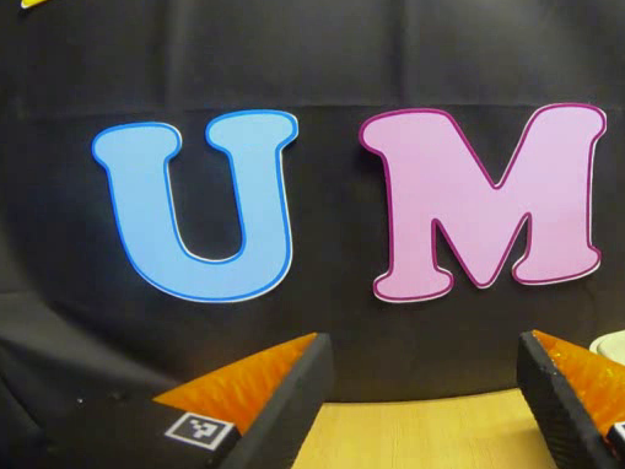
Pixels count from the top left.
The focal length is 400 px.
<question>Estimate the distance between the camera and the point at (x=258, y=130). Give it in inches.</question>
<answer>15.2 inches</answer>
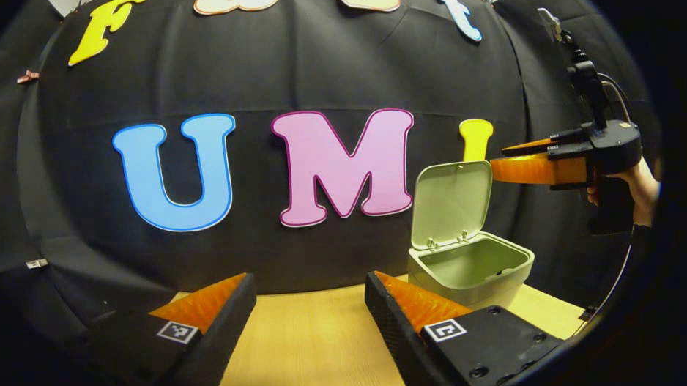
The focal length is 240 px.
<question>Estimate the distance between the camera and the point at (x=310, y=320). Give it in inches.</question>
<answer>19.0 inches</answer>
